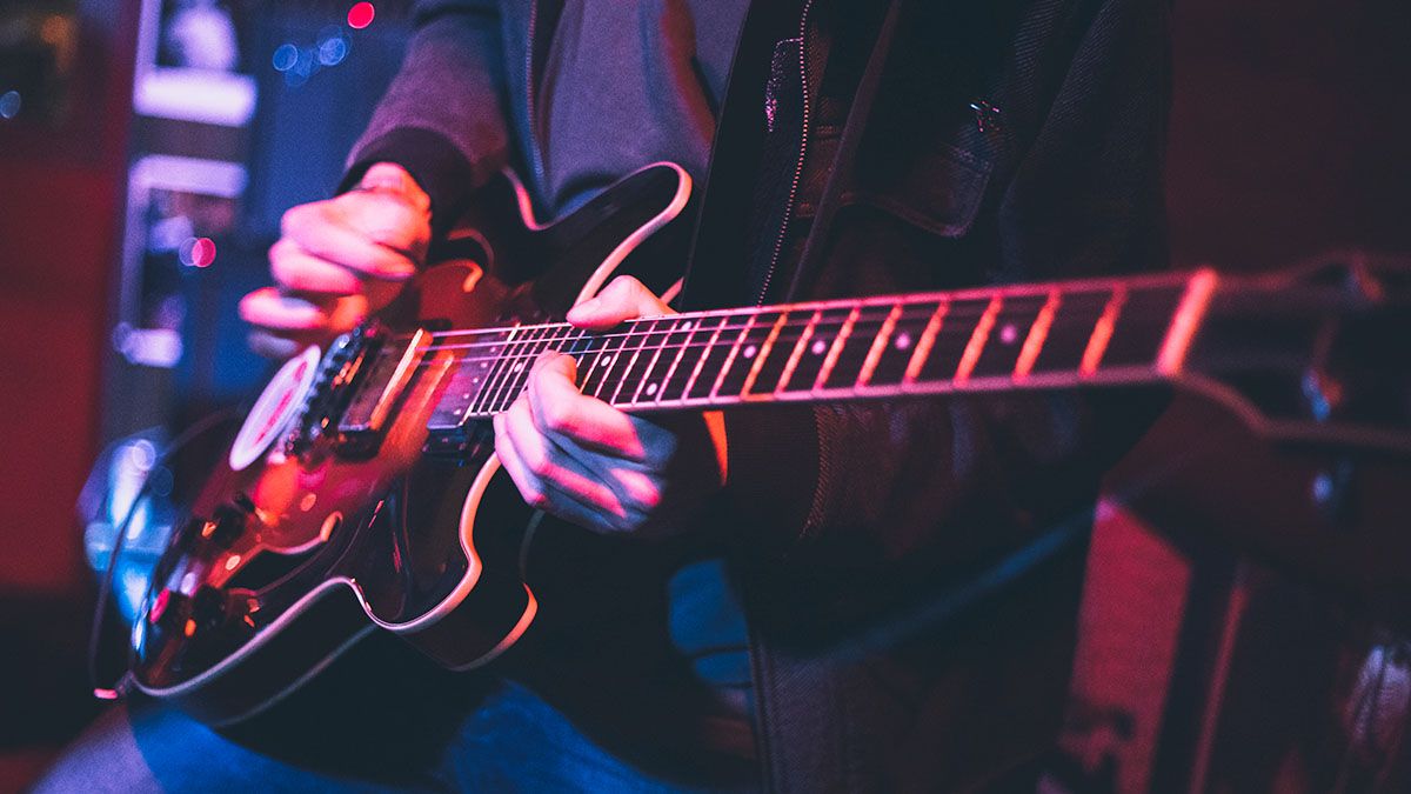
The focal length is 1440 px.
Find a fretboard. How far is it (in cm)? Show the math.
Location: (848, 345)
Endpoints: (453, 373), (1198, 322)
Size in the image = √((1198 − 453)² + (373 − 322)²) = 747 px
Real size ≈ 37.6 cm
Distance from the camera = focal length × real size ÷ size in the image = 1440 × 37.6 ÷ 747 = 72.5 cm
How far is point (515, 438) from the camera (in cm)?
83.5
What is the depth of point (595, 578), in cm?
94.6
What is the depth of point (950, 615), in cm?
94.9
